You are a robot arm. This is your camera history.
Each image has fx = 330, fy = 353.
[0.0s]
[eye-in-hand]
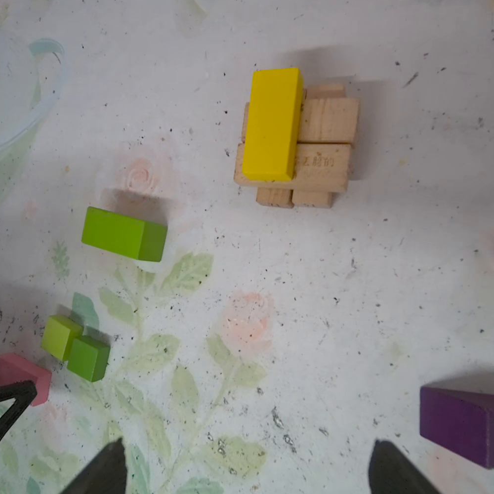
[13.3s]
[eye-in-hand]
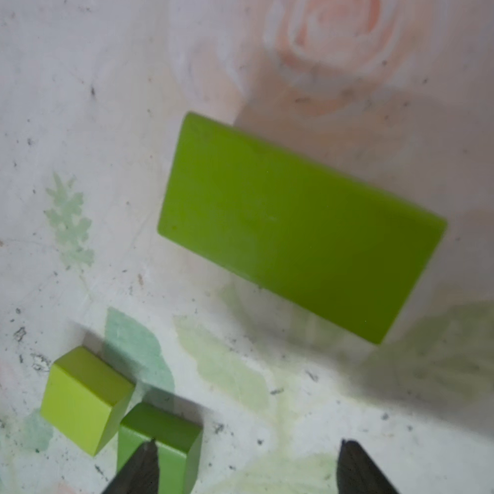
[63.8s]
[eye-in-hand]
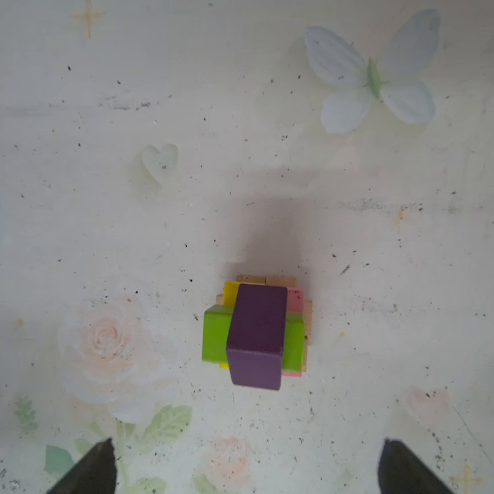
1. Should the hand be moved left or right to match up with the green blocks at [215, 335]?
Left.
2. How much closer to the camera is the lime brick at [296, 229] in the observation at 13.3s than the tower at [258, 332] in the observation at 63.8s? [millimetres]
102 millimeters.
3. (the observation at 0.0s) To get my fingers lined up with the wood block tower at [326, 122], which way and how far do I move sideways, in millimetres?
51 millimeters right.
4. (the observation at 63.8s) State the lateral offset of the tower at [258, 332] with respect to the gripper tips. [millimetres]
7 millimeters right.
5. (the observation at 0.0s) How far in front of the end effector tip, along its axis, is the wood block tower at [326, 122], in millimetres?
Approximately 160 millimeters.
